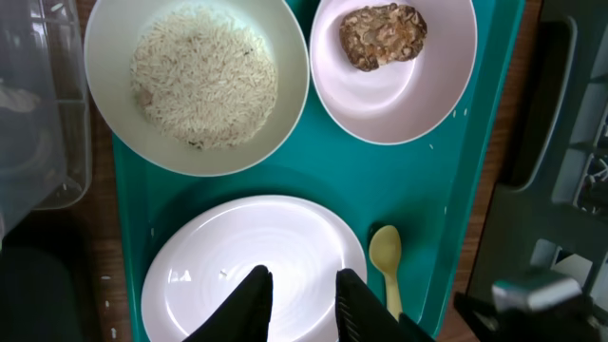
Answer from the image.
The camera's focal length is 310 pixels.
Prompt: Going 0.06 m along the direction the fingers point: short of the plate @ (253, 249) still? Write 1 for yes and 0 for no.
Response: 1

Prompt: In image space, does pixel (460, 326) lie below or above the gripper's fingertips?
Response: Below

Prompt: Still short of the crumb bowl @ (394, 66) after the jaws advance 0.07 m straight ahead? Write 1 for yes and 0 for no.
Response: 1

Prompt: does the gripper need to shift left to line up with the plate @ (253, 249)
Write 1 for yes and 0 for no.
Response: 1

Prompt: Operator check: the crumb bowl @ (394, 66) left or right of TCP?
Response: Right

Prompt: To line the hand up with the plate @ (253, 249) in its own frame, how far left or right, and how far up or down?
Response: 0.043 m left, then 0.101 m down

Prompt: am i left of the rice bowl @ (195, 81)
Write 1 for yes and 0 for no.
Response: 0

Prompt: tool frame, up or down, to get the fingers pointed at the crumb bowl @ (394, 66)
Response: Up

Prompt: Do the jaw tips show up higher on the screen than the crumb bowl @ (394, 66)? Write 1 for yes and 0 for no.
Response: 0

